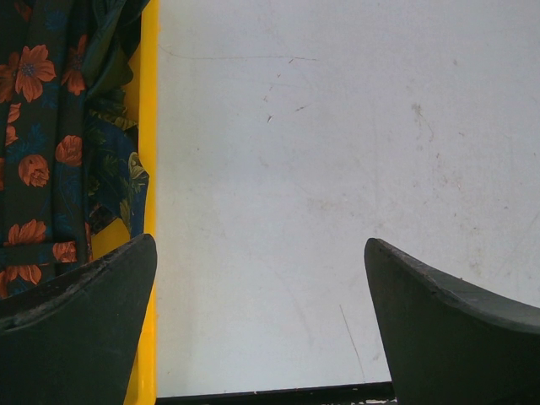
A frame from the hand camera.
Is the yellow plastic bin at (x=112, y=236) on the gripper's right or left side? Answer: left
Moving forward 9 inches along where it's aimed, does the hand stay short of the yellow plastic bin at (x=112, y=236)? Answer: nope
